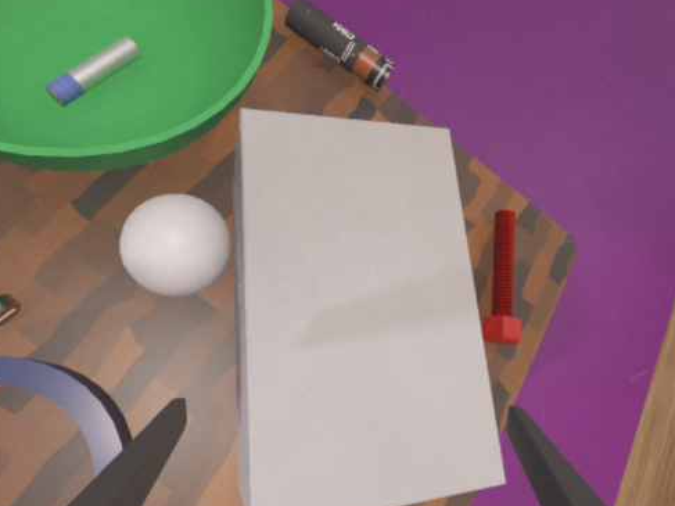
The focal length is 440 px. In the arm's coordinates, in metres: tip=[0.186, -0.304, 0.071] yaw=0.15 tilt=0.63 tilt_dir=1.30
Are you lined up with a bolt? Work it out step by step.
Bolt: at (502, 284)
Where the gripper would land if lowered vertically: (317, 407)
Offset right in the picture ≈ 0.112 m
Offset up in the picture ≈ 0.061 m
Picture right, in the arm's axes = (cos(yaw), sin(yaw)) = (cos(0.15), sin(0.15)) = (0.989, 0.149)
Picture up, in the arm's axes = (-sin(yaw), cos(yaw)) = (-0.149, 0.989)
Move = offset right · picture right + offset up · picture up = 0.112 · (0.989, 0.149) + 0.061 · (-0.149, 0.989) = (0.102, 0.077) m
Target = tip + move = (0.186, -0.304) + (0.102, 0.077) = (0.288, -0.227) m
Distance to move = √(0.102² + 0.077²) = 0.128 m
Lined up (within 0.02 m)? 0.128 ≥ 0.02, so no
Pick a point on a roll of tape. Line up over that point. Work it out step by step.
Roll of tape: at (43, 380)
Where the gripper would land if lowered vertically: (317, 407)
Offset right in the picture ≈ -0.088 m
Offset up in the picture ≈ 0.006 m
Picture right, in the arm's axes = (cos(yaw), sin(yaw)) = (cos(0.15), sin(0.15)) = (0.989, 0.149)
Picture up, in the arm's axes = (-sin(yaw), cos(yaw)) = (-0.149, 0.989)
Move = offset right · picture right + offset up · picture up = -0.088 · (0.989, 0.149) + 0.006 · (-0.149, 0.989) = (-0.088, -0.007) m
Target = tip + move = (0.186, -0.304) + (-0.088, -0.007) = (0.098, -0.311) m
Distance to move = √((-0.088)² + (-0.007)²) = 0.088 m
Lined up before moving (within 0.02 m)? 0.088 ≥ 0.02, so no
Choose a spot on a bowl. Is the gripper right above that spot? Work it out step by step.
Bowl: at (69, 10)
Where the gripper would land if lowered vertically: (317, 407)
Offset right in the picture ≈ -0.118 m
Offset up in the picture ≈ 0.179 m
Picture right, in the arm's axes = (cos(yaw), sin(yaw)) = (cos(0.15), sin(0.15)) = (0.989, 0.149)
Picture up, in the arm's axes = (-sin(yaw), cos(yaw)) = (-0.149, 0.989)
Move = offset right · picture right + offset up · picture up = -0.118 · (0.989, 0.149) + 0.179 · (-0.149, 0.989) = (-0.143, 0.159) m
Target = tip + move = (0.186, -0.304) + (-0.143, 0.159) = (0.043, -0.145) m
Distance to move = √((-0.143)² + 0.159²) = 0.214 m
Lined up (within 0.02 m)? 0.214 ≥ 0.02, so no
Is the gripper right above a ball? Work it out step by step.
Ball: at (175, 244)
Where the gripper would land if lowered vertically: (317, 407)
Offset right in the picture ≈ -0.050 m
Offset up in the picture ≈ 0.055 m
Picture right, in the arm's axes = (cos(yaw), sin(yaw)) = (cos(0.15), sin(0.15)) = (0.989, 0.149)
Picture up, in the arm's axes = (-sin(yaw), cos(yaw)) = (-0.149, 0.989)
Move = offset right · picture right + offset up · picture up = -0.050 · (0.989, 0.149) + 0.055 · (-0.149, 0.989) = (-0.058, 0.047) m
Target = tip + move = (0.186, -0.304) + (-0.058, 0.047) = (0.128, -0.257) m
Distance to move = √((-0.058)² + 0.047²) = 0.075 m
Lined up (within 0.02 m)? 0.075 ≥ 0.02, so no
